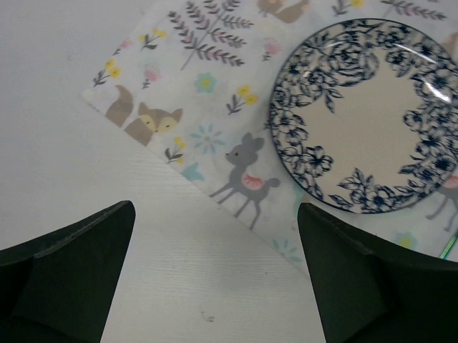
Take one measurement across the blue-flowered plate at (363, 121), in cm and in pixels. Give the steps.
True size ≈ 22.1 cm
Edge pixels: (363, 19), (363, 212)
Apparent size = 212 - 19 = 193 px
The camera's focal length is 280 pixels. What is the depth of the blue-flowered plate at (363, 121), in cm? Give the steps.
Distance from the camera = focal length · true size / apparent size = 280 · 22.1 / 193 = 32.1 cm
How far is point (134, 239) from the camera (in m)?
0.33
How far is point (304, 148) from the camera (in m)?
0.32
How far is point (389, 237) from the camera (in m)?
0.31
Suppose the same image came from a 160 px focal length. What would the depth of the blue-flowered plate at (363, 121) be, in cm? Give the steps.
Distance from the camera = focal length · true size / apparent size = 160 · 22.1 / 193 = 18.3 cm
